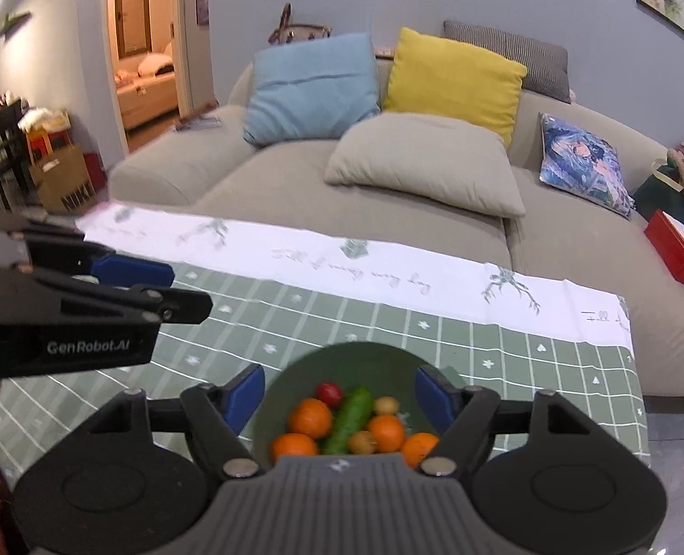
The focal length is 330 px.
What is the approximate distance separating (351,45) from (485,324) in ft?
3.336

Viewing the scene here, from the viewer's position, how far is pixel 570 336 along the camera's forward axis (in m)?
0.447

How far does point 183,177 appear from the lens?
77.4 cm

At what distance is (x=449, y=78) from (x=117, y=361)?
3.670ft

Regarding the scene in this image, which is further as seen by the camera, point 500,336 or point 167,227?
point 167,227

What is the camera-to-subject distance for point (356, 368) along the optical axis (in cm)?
35.3

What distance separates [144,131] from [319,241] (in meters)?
3.406

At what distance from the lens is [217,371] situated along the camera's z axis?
39.7cm

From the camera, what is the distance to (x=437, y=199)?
27.51 inches

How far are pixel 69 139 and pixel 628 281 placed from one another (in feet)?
9.660

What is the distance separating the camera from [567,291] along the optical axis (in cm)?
52.5

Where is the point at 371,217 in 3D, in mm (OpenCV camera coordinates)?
(59, -121, 670)

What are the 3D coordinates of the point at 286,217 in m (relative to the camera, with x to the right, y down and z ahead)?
(-0.112, -0.121, 0.672)

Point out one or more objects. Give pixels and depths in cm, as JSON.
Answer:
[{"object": "tabletop", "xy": [502, 347], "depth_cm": 43.4}, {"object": "green bowl", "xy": [300, 373], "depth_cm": 32.9}, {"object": "cucumber", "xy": [349, 420], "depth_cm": 32.0}]

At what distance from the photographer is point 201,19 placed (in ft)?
6.438

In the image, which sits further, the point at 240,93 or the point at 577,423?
the point at 240,93

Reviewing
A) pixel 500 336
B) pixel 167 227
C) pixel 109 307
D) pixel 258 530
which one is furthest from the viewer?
pixel 167 227

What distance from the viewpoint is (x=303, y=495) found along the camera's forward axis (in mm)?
48
